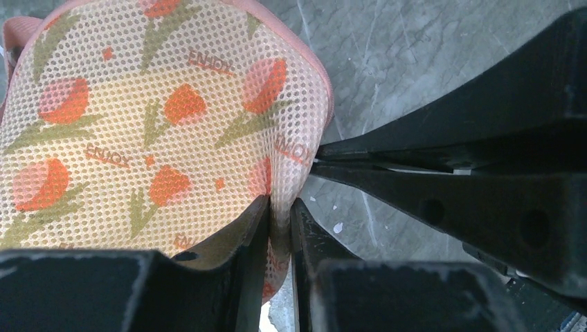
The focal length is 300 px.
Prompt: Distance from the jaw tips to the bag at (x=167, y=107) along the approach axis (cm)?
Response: around 3.7 cm

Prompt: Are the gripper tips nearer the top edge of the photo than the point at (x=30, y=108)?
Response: no

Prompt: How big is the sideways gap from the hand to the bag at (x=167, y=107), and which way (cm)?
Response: left by 5.7 cm

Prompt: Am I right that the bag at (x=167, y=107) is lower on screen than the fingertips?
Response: no

